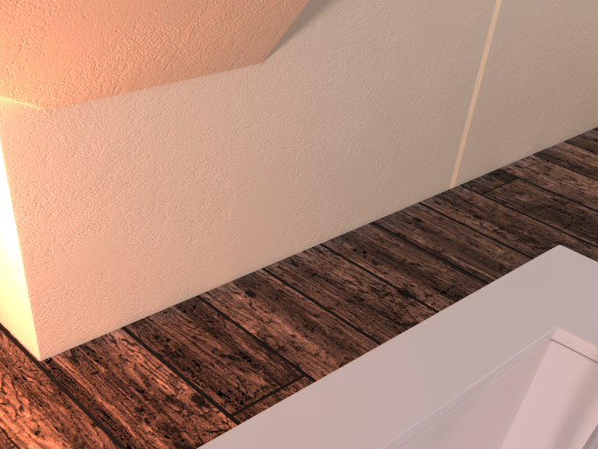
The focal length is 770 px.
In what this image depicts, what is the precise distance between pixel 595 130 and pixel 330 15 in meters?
1.68

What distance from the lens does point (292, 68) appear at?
68.4 inches

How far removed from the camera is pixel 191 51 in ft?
4.75

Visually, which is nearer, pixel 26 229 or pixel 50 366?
pixel 26 229

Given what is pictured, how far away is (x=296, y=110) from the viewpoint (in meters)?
1.81

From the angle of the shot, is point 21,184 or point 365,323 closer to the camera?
point 21,184

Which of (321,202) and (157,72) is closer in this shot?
(157,72)

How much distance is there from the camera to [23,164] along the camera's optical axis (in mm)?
1376

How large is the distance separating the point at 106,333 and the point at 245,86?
629 mm

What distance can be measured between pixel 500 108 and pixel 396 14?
0.70 m

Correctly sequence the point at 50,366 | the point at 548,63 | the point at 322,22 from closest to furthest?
the point at 50,366 → the point at 322,22 → the point at 548,63

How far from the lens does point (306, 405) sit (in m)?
0.61

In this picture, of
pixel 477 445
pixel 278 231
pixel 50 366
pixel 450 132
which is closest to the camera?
pixel 477 445

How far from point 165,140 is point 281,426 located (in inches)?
42.3

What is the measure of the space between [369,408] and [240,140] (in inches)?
46.4

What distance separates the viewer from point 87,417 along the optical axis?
4.91 feet

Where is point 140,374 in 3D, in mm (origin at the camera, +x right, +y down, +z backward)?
(-337, 319, -1616)

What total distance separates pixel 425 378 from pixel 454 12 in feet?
5.24

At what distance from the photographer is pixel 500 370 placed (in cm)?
67

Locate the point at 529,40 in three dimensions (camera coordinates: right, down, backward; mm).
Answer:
(696, -552, -2391)

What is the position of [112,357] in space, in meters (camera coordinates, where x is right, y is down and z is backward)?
(-0.41, 0.29, -1.66)

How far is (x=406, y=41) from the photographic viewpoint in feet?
6.49

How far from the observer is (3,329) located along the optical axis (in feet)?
5.62
